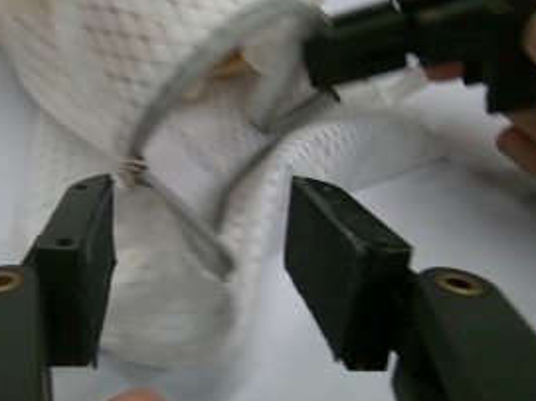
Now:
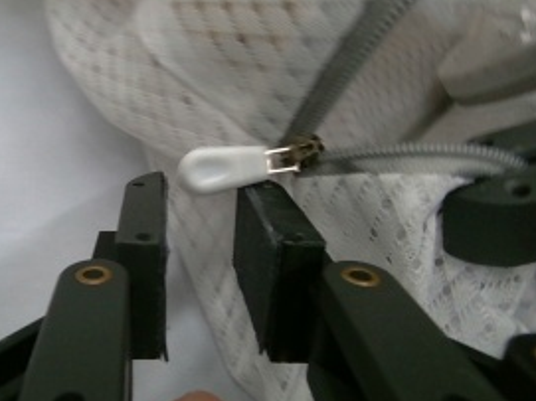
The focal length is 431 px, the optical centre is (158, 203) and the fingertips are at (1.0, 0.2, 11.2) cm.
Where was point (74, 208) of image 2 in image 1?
[5, 220]
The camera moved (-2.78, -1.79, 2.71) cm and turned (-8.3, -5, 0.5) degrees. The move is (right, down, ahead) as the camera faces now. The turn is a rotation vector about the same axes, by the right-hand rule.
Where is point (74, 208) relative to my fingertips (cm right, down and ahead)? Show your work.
In image 1: (5, 220)
Lens distortion: small
With the camera's turn undone = (5, 220) rotated by (8.3, 5, -0.5) degrees = (46, 159)
Parallax in y = 159 - 208 = -49 px
Pixels from centre = 159 - 203 = -44 px
Depth = (focal length * move down - pixels from centre * move ahead) / parallax = (431 * (-1.79) - (-44) * 2.71) / (-49) = (-771.49 - (-119.24)) / (-49) = -652.25 / (-49) = 13.3 cm
Right of the camera = (x - centre x) * depth / focal length = (74 - 158) * 13.3 / 431 = -2.6 cm
Down from the camera = (y - centre y) * depth / focal length = (208 - 203) * 13.3 / 431 = 0.2 cm
From the fingertips = (right, down, depth) - fingertips = (-2.6, 0.2, 13.3) - (1.0, 0.2, 11.2) = (-3.6, 0.0, 2.1) cm
Would closing now pinch that exact spot? no
